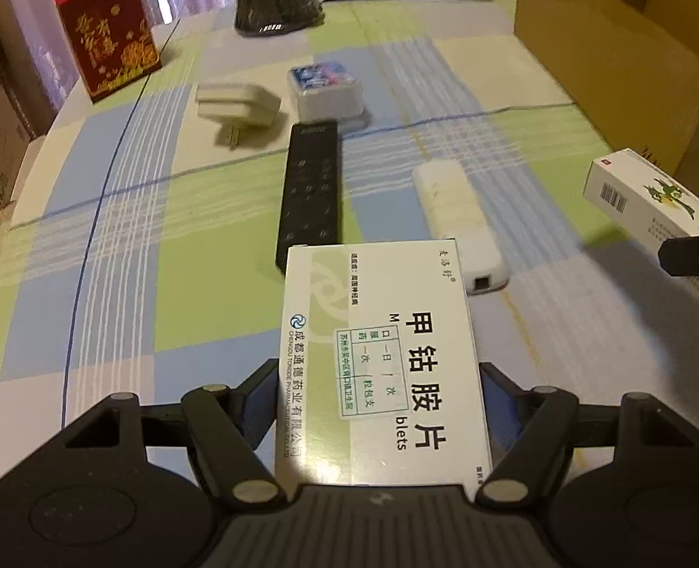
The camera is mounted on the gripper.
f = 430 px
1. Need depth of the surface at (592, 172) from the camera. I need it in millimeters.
About 204 mm.
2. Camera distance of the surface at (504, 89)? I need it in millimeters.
380 mm from the camera.
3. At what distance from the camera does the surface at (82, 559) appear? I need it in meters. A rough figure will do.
0.04 m, roughly.
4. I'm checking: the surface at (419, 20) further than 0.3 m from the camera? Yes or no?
yes
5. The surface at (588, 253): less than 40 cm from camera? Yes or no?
yes
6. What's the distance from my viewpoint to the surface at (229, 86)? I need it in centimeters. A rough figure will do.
31 cm from the camera.
